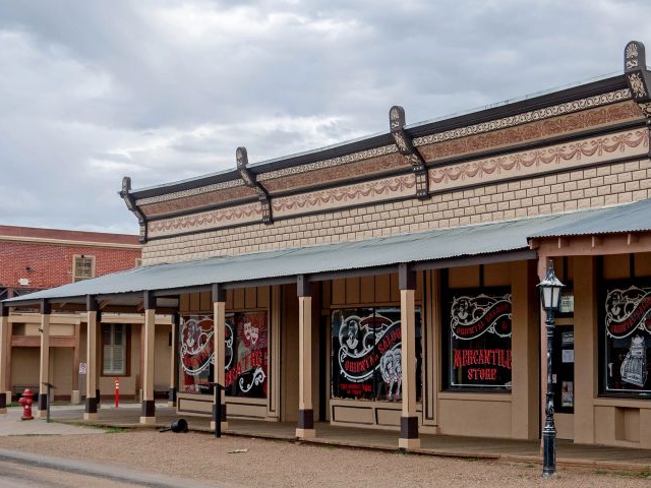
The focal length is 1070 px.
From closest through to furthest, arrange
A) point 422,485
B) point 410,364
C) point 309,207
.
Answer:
point 422,485
point 410,364
point 309,207

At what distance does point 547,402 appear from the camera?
14.0 meters

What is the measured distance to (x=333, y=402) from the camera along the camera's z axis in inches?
920

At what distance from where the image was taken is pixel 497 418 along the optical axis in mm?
19516

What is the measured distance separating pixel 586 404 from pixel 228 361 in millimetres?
11142

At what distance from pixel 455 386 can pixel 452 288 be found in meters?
1.90

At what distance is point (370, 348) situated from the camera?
22777mm

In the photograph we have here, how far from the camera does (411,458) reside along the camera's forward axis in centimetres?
1653

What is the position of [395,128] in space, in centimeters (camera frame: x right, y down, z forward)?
(139, -230, 2131)

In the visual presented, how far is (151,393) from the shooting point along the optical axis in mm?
23878

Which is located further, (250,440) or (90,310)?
(90,310)

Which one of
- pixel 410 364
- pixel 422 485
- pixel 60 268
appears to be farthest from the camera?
pixel 60 268

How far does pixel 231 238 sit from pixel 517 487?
15.2 meters

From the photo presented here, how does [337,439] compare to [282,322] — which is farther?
[282,322]

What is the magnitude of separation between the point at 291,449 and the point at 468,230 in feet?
17.1

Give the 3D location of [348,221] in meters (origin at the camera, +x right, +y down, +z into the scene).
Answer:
(0.50, -0.50, 23.36)

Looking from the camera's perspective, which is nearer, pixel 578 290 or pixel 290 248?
pixel 578 290

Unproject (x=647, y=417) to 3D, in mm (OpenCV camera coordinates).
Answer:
(5052, 2722, 16742)

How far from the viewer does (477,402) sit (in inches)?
784

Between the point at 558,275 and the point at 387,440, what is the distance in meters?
4.21

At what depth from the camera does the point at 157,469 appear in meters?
15.9

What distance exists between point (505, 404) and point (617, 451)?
11.4 ft

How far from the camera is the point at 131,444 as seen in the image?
1969 centimetres
